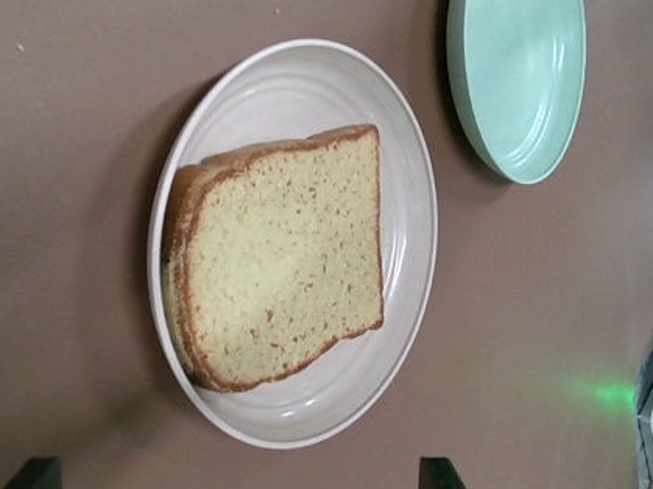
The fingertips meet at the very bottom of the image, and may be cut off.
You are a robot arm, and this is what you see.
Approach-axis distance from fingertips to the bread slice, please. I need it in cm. 12
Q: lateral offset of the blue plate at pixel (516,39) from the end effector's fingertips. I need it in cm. right: 19
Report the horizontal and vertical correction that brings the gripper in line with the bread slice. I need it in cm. right: 1, up: 4
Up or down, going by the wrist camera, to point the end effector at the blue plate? up
